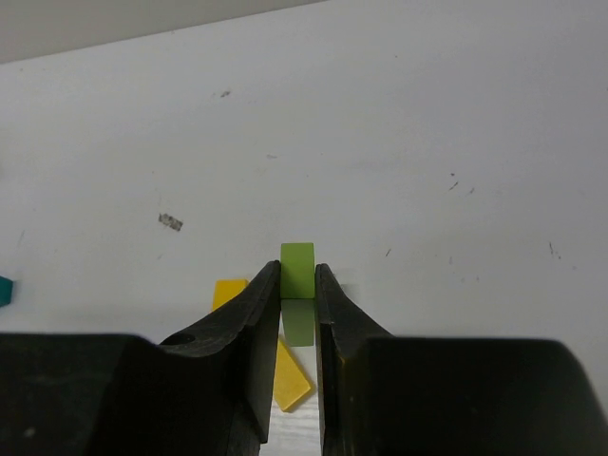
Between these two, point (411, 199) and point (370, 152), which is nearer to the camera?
point (411, 199)

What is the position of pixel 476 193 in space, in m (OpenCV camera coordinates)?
(0.132, -0.026, 0.300)

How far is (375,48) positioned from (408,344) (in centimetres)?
43.0

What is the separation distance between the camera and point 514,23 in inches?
15.00

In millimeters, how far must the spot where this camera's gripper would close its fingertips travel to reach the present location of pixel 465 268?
171

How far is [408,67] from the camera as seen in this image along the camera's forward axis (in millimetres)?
383

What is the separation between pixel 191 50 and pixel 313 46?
16.8cm

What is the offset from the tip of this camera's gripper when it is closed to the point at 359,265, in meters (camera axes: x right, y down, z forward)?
(0.043, 0.012, 0.143)

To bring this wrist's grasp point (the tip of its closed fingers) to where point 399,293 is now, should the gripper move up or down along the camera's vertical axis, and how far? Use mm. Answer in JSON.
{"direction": "down", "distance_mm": 31}

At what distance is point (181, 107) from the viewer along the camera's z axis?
1.417 ft

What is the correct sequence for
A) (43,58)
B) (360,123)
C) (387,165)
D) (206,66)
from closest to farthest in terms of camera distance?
1. (387,165)
2. (360,123)
3. (206,66)
4. (43,58)

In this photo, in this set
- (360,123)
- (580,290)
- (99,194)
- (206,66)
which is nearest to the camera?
(580,290)

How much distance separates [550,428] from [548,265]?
27.5 cm

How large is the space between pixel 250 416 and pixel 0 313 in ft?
1.286

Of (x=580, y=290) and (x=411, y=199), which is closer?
(x=580, y=290)

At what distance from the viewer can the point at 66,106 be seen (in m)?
0.486

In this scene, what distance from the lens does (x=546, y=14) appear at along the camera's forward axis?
14.82 inches

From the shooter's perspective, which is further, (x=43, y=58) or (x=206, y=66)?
(x=43, y=58)

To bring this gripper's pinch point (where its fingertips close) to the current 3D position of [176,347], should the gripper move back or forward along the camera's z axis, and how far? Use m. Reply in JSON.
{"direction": "back", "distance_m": 0.079}

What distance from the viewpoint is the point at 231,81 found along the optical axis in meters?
0.435

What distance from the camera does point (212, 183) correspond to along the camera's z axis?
36.5 centimetres

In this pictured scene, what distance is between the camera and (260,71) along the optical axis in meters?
0.431

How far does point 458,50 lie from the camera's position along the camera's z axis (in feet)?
1.247

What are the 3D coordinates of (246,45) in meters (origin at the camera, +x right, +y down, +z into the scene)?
(-0.082, -0.224, 0.461)

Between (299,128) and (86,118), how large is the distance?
287mm

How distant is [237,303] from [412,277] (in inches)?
7.98

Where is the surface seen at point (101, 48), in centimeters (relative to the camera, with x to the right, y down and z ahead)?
(-30.7, -25.6, 53.5)
